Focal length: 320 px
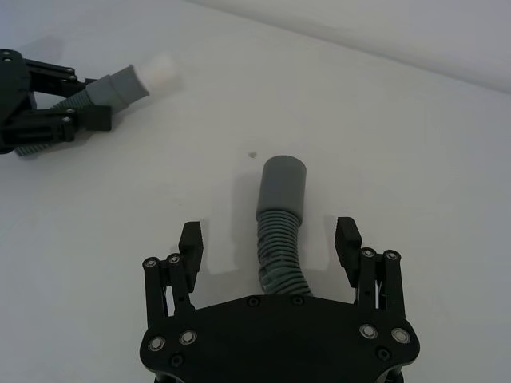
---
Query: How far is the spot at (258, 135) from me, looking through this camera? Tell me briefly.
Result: Approximately 0.222 metres.
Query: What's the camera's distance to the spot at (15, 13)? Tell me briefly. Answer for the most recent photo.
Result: It's roughly 0.324 metres from the lens.
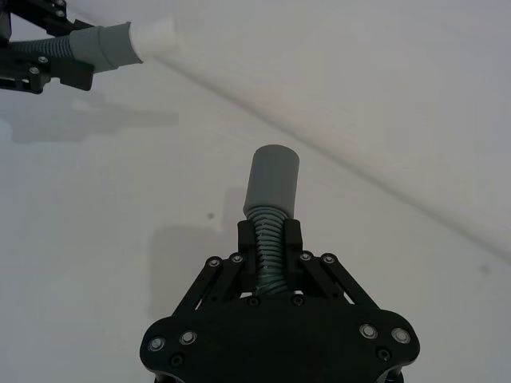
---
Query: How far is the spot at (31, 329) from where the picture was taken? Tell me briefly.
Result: The camera is 0.173 metres from the spot at (31, 329).
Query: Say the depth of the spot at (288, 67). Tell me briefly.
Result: Close to 0.370 metres.
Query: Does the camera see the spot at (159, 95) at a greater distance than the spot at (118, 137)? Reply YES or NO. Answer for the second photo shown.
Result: YES
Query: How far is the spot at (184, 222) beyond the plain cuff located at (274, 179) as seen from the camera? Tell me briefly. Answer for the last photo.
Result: By about 0.058 metres.
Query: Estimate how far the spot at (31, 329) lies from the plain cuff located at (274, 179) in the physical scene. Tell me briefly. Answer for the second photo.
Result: I'd say 0.159 metres.
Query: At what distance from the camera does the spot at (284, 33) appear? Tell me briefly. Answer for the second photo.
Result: 0.352 metres or so.
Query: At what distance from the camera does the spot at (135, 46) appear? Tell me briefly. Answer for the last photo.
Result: It's 0.184 metres away.
